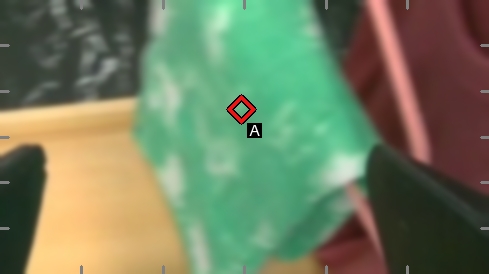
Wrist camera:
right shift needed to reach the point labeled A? yes
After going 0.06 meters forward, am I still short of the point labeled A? yes
